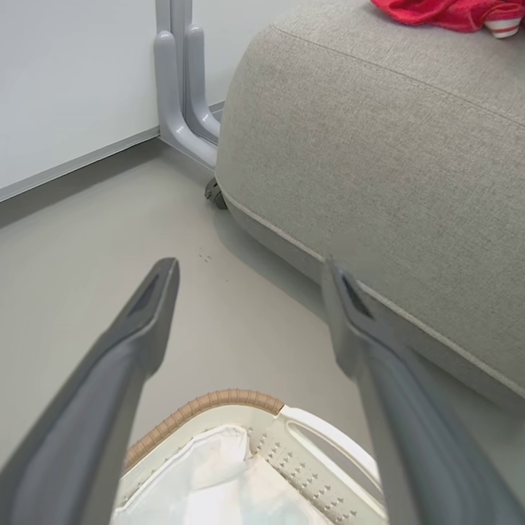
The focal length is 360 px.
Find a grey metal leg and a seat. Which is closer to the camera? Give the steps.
Grey metal leg: at (166, 86), depth ≈ 61.1 cm
Seat: at (465, 181), depth ≈ 28.8 cm
Comparison: 28.8 < 61.1
Closer: seat
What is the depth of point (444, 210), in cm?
30.6
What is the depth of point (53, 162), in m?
0.540
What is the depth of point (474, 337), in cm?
34.7
